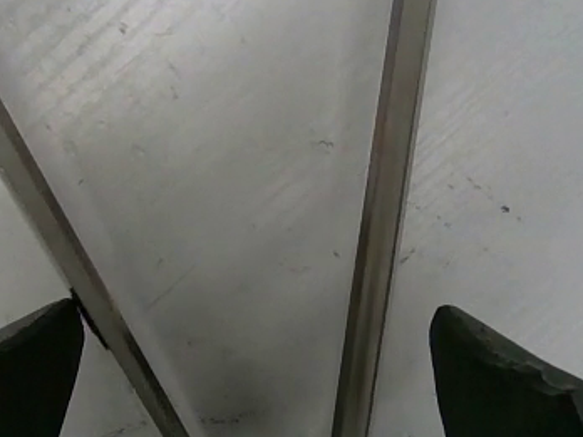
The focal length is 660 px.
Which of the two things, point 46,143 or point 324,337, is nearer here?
point 46,143

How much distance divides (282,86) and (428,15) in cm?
3.8

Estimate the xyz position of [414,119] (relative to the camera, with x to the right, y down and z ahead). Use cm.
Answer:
(3.0, -2.4, 16.2)

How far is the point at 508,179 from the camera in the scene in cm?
17.0

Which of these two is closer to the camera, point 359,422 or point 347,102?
point 347,102

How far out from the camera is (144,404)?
169mm

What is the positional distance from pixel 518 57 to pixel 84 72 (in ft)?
0.340

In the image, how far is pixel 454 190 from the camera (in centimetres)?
16.8

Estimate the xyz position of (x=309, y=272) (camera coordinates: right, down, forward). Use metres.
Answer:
(0.004, 0.014, 0.167)

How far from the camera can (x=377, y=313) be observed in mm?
173

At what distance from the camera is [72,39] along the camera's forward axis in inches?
5.79

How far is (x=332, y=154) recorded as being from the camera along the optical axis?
0.162m

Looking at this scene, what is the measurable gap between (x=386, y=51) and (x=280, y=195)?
42 millimetres

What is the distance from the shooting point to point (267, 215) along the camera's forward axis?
16.3 centimetres

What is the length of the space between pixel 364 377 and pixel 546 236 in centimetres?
6.2

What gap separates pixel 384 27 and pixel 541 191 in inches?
2.34

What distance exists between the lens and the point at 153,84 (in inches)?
5.97

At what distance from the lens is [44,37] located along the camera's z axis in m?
0.146

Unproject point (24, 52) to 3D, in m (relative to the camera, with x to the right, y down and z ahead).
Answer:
(-0.059, -0.037, 0.146)

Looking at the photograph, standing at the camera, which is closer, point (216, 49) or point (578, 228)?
point (216, 49)
